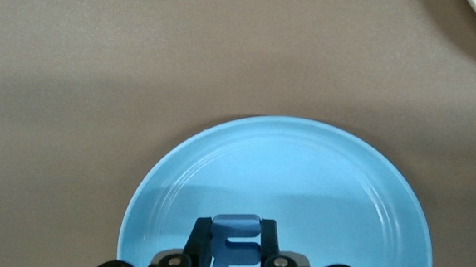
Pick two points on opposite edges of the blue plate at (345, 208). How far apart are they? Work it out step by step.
Real size ≈ 17.5 cm
Edges: (142, 182), (427, 226)
Size in pixels = √((427 - 142)² + (226 - 182)²) = 288 px
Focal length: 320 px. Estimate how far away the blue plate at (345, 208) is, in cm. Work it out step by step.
Depth = focal length · real size / size in pixels = 320 · 17.5 / 288 = 19.4 cm
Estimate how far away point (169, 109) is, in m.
0.214
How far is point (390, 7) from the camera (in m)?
0.201
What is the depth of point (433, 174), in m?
0.217
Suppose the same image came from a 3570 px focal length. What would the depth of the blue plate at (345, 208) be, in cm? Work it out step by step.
Depth = focal length · real size / size in pixels = 3570 · 17.5 / 288 = 216.9 cm
